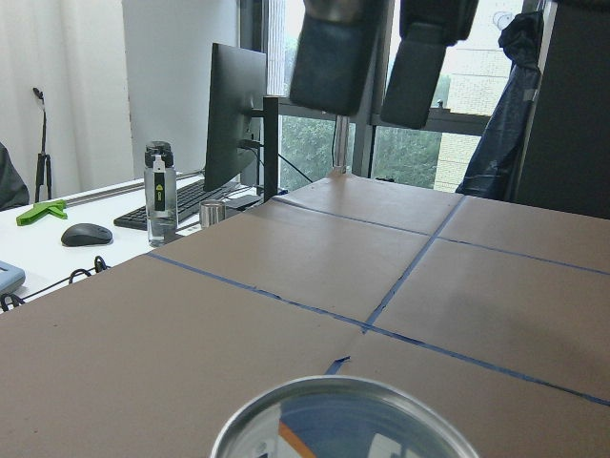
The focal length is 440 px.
> I'd like the distance from the camera to the point at (66, 341).
about 51.0 cm
> distance the point at (66, 341) and the point at (127, 222)
about 66.9 cm
> How far would I have to move to get from the point at (50, 373) to the point at (38, 417) in a straight line?
about 6.4 cm
> Report the depth value at the point at (50, 373).
about 45.7 cm
